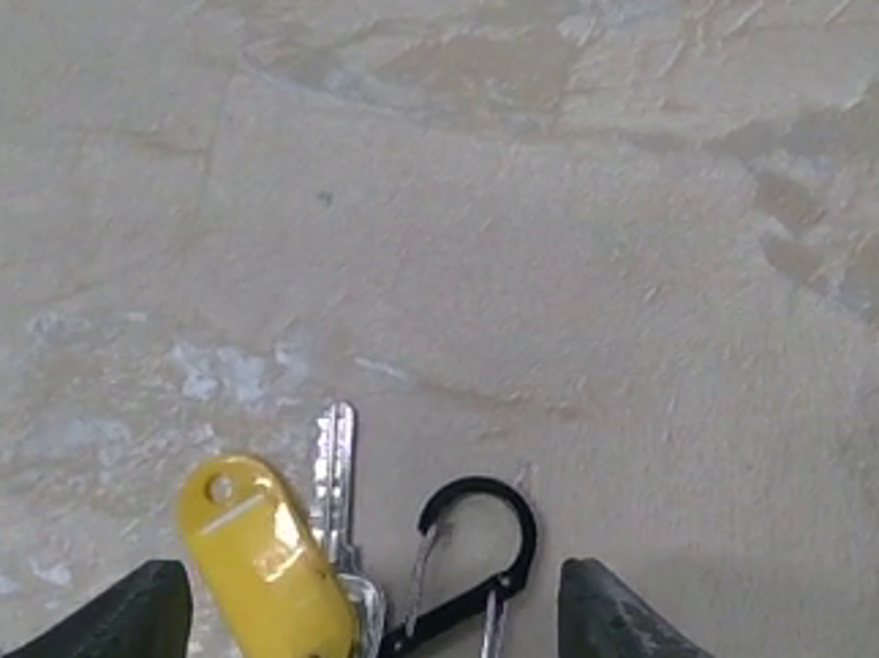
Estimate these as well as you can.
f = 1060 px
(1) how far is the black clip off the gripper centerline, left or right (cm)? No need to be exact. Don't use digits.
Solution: right: two centimetres
